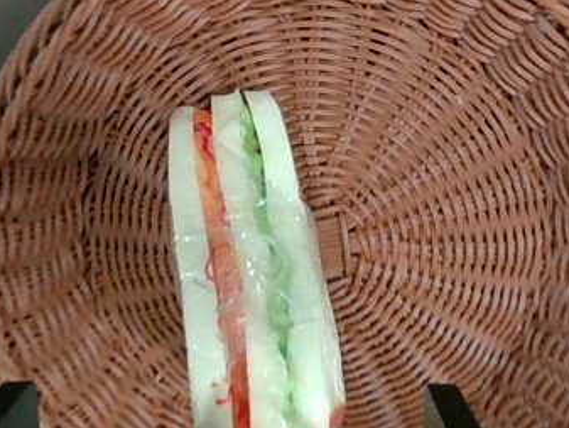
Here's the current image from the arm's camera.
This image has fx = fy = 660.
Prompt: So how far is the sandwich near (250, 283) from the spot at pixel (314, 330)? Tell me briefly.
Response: Best guess: 27mm.

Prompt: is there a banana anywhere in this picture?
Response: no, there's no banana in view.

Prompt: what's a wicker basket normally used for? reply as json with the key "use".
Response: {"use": "holding or carrying things"}

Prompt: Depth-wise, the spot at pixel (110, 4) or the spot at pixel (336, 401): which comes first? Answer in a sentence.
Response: The spot at pixel (336, 401) is in front.

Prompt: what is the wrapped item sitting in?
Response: a brown woven basket

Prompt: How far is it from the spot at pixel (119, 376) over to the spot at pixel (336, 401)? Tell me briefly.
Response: Close to 142mm.

